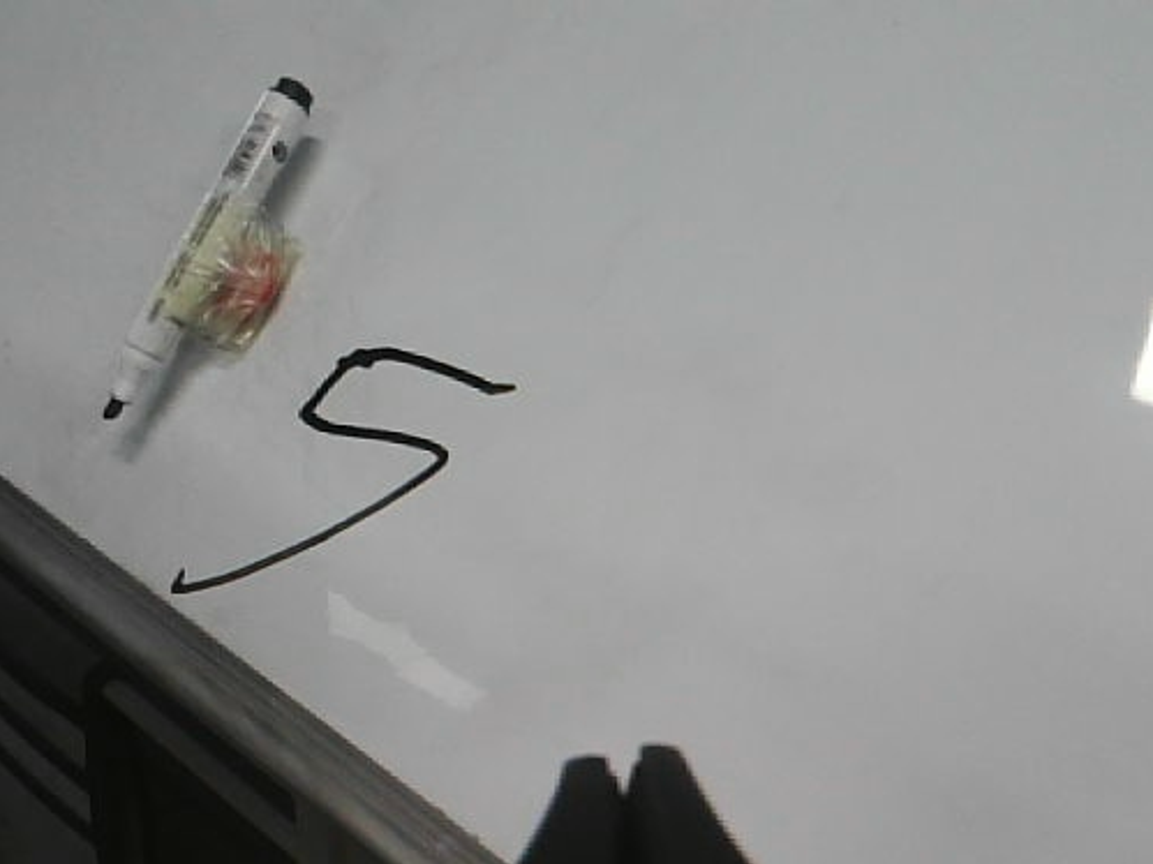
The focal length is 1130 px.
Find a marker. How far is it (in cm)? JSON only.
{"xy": [186, 289], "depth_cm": 37.9}
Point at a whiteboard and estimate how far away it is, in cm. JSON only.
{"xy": [821, 509], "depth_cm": 29.6}
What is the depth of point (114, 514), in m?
0.388
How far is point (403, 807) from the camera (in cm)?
31.4
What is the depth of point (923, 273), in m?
0.303
